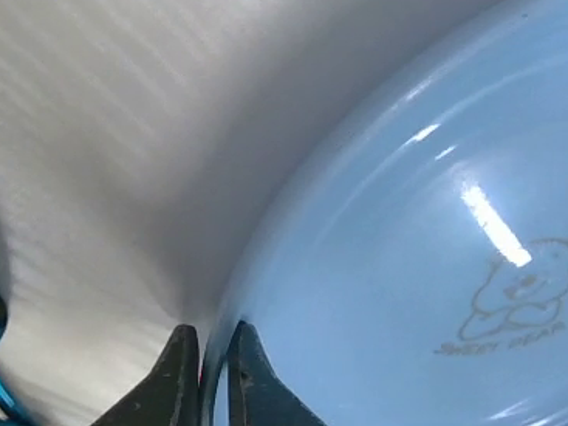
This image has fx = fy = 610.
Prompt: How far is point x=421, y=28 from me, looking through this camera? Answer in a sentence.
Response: From where the picture was taken, point x=421, y=28 is about 125 mm away.

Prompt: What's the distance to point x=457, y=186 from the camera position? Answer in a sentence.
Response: Measured from the camera, point x=457, y=186 is 149 mm away.

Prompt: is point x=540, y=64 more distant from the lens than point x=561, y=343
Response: No.

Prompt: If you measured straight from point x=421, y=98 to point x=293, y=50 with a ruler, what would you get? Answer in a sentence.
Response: A straight line from point x=421, y=98 to point x=293, y=50 would be 30 mm long.

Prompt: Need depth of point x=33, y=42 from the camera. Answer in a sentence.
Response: Relative to the camera, point x=33, y=42 sits at a depth of 102 mm.

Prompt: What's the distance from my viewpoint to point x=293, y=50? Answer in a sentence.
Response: The picture puts point x=293, y=50 at a depth of 119 mm.

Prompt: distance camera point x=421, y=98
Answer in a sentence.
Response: In this image, the depth of point x=421, y=98 is roughly 131 mm.

